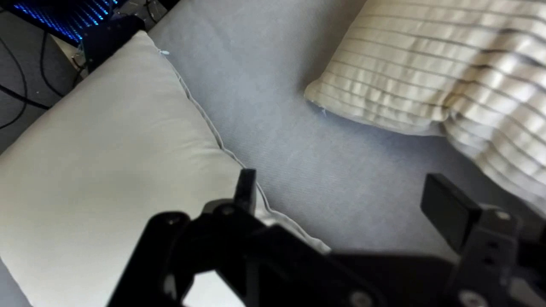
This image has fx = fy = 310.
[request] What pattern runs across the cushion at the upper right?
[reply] Stripes
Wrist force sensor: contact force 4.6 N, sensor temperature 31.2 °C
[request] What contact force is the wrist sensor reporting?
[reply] The wrist sensor is reporting a contact force of 4.6 N.
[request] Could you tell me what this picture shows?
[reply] A black gripper is over a grey surface with two pale cushions on it, and there are some cables and blue lights in the top left corner.
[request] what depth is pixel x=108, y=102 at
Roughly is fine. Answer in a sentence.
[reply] As far as I can tell, pixel x=108, y=102 is 31 cm from the camera.
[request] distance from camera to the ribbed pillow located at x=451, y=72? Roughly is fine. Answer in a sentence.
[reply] The range from the camera to the ribbed pillow located at x=451, y=72 is 25 cm.
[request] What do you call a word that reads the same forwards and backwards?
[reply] A word that reads the same in both directions is called a palindrome.
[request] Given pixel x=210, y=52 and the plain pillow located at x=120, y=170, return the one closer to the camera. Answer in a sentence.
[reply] Comparing pixel x=210, y=52 and the plain pillow located at x=120, y=170, the smaller distance from the camera belongs to the plain pillow located at x=120, y=170.
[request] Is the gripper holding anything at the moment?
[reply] No, there is nothing between its open jaws.
